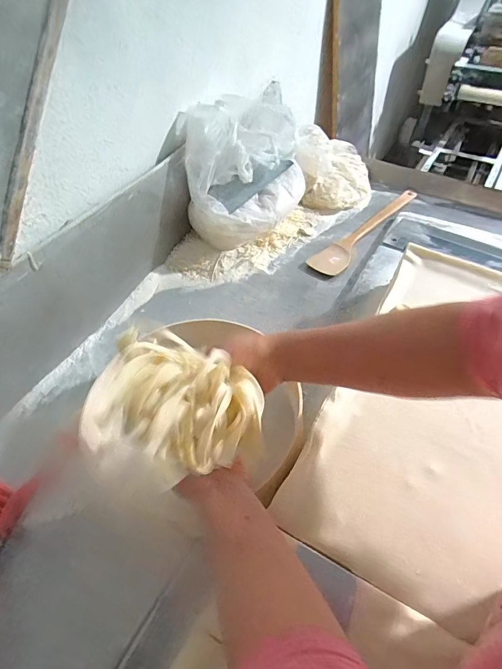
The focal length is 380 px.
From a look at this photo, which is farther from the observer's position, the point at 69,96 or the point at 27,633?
the point at 69,96

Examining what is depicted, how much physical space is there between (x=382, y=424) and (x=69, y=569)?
0.429 metres

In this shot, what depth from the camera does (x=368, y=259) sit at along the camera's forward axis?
0.799m

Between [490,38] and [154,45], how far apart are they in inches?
71.96

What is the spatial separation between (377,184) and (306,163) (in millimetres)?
242

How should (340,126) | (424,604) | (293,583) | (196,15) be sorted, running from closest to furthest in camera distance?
(293,583) < (424,604) < (196,15) < (340,126)

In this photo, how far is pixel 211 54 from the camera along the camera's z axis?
69.2 centimetres

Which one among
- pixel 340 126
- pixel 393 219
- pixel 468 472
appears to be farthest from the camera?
pixel 340 126

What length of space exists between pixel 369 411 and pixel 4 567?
0.491 meters

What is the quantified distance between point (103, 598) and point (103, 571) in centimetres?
2.8

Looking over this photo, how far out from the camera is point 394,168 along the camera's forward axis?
3.182 ft

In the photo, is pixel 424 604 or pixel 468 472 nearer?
pixel 424 604

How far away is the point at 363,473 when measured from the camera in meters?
0.419

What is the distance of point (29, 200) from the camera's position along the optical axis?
0.517 metres

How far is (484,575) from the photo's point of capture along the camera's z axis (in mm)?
359

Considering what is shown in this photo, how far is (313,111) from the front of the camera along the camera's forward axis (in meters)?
1.189

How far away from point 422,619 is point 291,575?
0.149 m

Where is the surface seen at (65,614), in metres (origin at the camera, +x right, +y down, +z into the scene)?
(-0.219, 0.332, 0.449)

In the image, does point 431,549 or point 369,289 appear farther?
point 369,289

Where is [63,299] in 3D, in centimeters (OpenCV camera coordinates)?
(-30.8, -5.8, 62.0)

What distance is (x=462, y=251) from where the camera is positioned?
0.792 meters

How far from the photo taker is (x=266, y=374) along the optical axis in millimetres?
423

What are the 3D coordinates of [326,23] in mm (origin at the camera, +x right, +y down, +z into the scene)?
(207, -854, 1040)
